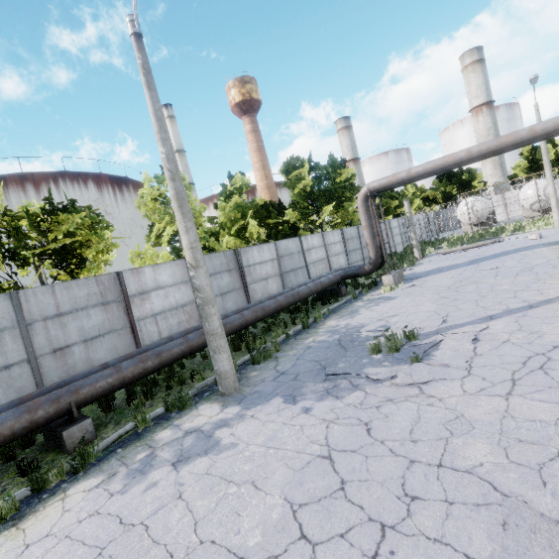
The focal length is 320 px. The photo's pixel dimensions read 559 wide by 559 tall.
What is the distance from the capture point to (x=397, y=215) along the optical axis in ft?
151

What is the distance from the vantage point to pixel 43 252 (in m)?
12.3

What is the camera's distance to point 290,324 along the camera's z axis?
13.4 meters

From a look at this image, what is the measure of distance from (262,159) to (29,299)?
6903cm

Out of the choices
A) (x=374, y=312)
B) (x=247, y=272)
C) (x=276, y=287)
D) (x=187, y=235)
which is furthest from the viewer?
(x=276, y=287)

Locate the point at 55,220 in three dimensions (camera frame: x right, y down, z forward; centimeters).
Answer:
(-867, -228, 1212)

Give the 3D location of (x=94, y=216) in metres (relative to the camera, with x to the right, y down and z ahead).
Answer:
(-7.69, -2.62, 13.07)

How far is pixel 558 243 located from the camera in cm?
1680

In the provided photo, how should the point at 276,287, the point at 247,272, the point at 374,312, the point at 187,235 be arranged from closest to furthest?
the point at 187,235 → the point at 374,312 → the point at 247,272 → the point at 276,287

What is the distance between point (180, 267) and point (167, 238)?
12.0ft

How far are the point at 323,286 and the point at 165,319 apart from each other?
7.39m

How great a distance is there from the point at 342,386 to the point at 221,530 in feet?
11.8

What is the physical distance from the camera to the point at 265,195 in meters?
72.2

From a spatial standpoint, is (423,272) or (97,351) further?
(423,272)

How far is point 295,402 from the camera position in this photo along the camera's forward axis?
641cm

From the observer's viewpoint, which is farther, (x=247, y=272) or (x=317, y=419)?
(x=247, y=272)

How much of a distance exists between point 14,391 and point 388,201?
38981 millimetres

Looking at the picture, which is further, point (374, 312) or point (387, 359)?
point (374, 312)

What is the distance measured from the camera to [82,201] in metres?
67.8

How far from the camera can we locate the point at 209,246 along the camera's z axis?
16738mm

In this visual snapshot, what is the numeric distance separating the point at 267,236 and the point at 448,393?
1903cm

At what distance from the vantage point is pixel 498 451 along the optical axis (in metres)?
3.92

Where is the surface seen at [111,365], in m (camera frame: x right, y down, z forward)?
(-4.45, 2.26, 8.37)
